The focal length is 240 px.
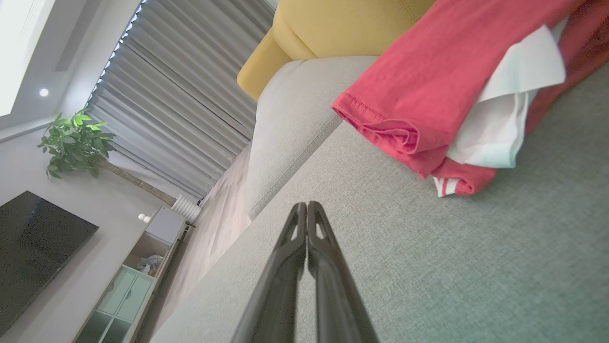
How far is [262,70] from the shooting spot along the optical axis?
2627mm

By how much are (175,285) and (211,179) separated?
6.725ft

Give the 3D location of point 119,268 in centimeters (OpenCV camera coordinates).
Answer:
(-160.7, 84.0, 195.9)

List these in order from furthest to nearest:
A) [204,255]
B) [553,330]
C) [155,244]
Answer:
[155,244] → [204,255] → [553,330]

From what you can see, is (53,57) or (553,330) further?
(53,57)

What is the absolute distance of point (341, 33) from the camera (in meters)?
0.783

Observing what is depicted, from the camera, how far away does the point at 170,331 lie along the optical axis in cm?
42.5

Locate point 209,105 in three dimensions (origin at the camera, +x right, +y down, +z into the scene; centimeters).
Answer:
(-136.1, -94.2, 346.5)

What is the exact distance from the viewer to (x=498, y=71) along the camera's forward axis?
131 mm

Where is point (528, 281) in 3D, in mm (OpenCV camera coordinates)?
(107, 52, 104)

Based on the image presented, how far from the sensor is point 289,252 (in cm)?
7.4

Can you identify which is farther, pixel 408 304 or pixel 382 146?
pixel 382 146

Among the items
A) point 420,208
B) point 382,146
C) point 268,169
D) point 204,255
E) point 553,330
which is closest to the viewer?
point 553,330

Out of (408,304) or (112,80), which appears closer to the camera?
(408,304)

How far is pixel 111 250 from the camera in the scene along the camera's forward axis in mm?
2342

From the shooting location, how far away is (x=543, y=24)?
131 millimetres

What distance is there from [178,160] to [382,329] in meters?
4.086

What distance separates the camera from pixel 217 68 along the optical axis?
3.303m

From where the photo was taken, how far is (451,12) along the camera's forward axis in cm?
18.7

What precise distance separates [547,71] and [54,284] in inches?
113.69

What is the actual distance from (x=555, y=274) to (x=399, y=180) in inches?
4.52

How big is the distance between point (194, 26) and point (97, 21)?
113.4cm

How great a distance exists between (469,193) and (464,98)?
0.188 ft
